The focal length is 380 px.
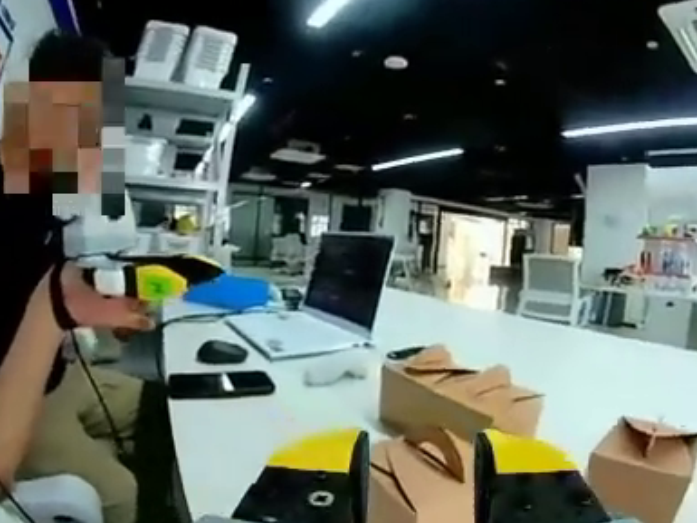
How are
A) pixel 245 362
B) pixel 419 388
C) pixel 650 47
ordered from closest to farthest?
pixel 419 388 < pixel 245 362 < pixel 650 47

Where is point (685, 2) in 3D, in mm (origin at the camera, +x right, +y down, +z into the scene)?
(1666, -1394, 1032)

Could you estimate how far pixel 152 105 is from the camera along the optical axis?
7.302ft

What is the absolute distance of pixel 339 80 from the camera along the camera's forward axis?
3.668 m

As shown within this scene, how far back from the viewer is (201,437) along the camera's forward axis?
1.312ft

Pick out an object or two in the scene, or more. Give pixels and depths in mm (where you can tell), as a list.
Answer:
- laptop [315, 297]: 1064 mm
- long box [458, 397]: 378 mm
- seated person [6, 270]

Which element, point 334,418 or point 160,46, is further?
point 160,46

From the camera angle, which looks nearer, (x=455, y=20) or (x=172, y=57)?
(x=172, y=57)

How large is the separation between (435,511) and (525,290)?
281.8 cm

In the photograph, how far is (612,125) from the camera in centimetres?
324.1

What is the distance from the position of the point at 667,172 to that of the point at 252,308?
416.4 centimetres

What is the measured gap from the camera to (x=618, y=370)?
0.643 m

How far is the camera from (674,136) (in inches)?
123.41

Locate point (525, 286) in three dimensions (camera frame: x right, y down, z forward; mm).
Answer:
(1354, 202, 2701)

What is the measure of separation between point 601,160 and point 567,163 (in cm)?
54.3

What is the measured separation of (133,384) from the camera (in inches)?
32.25

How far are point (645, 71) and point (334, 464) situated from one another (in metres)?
3.591

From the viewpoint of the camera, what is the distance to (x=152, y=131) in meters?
3.228
